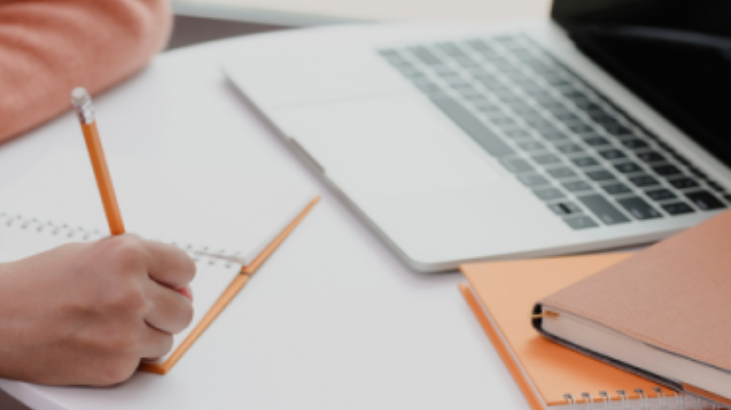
**Question:** Camera distance of the yellow pencil at 98,158? Roughly is fine. Tell me briefly.
**Answer:** Roughly 65 cm.

